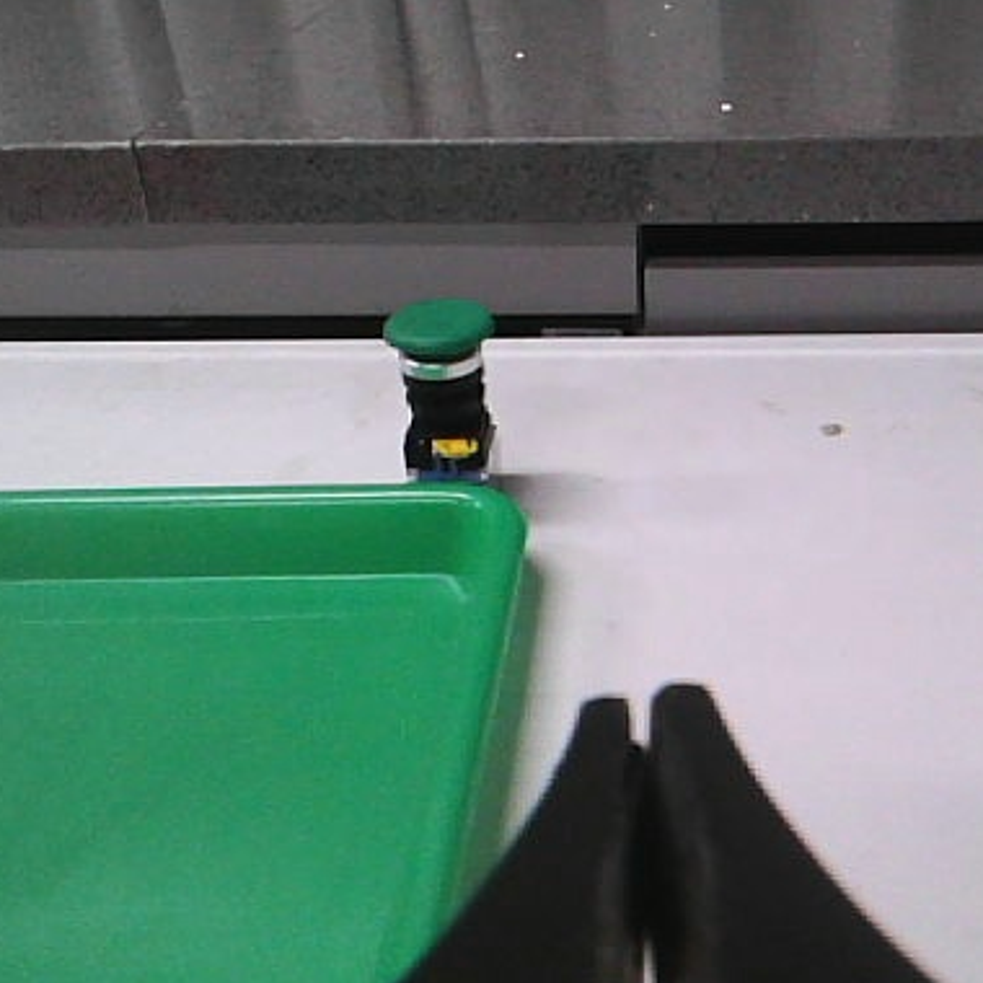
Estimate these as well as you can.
> To protect a centred gripper from the green tray at x=153, y=741, on which side should a bumper pad go, left or right?
Left
> Using clock directions with 12 straight ahead, is the green tray at x=153, y=741 nearer 9 o'clock or 3 o'clock for someone in front of the camera facing it?
3 o'clock
